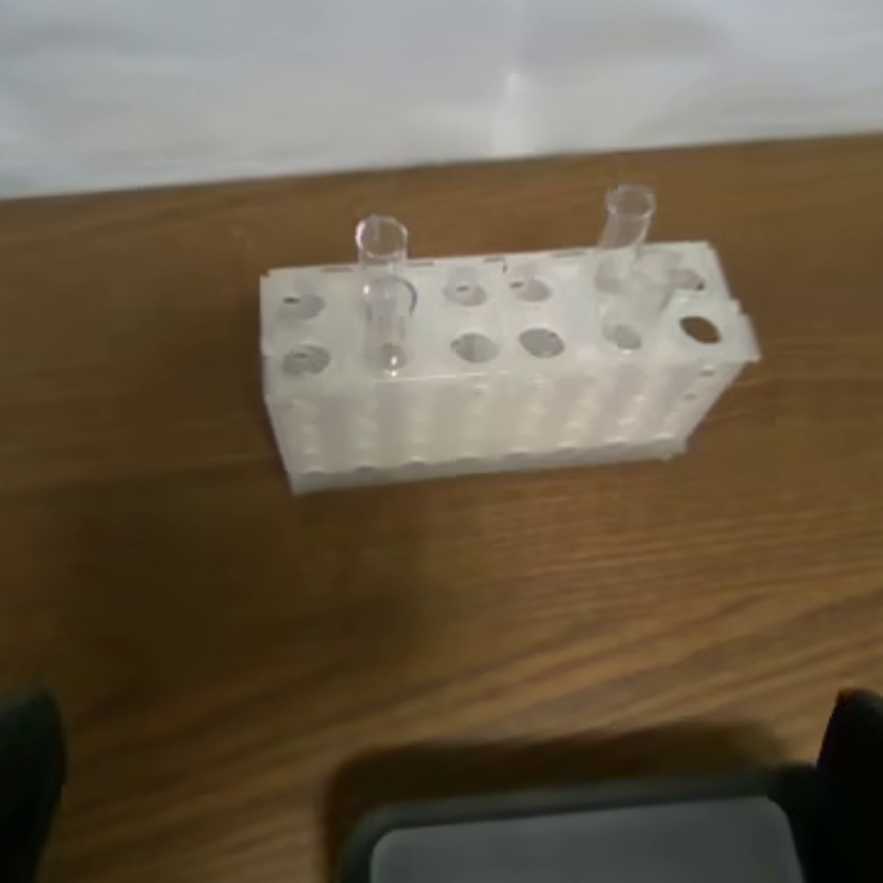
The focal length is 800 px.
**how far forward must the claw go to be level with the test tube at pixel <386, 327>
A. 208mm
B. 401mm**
A

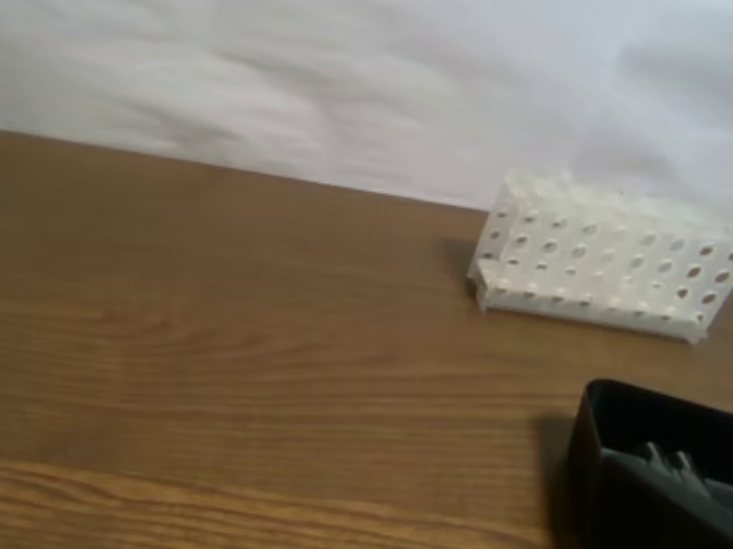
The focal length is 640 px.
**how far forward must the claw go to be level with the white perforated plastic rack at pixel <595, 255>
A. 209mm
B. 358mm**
B

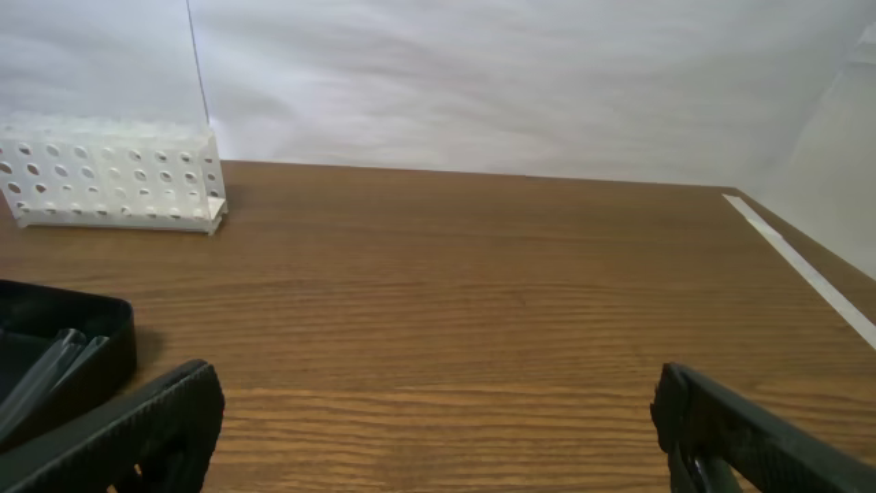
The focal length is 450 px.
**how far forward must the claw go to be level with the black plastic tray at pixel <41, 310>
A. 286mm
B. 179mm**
B

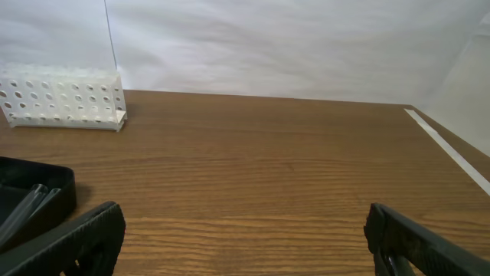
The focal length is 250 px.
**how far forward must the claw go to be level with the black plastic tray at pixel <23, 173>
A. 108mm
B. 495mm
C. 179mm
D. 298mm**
C

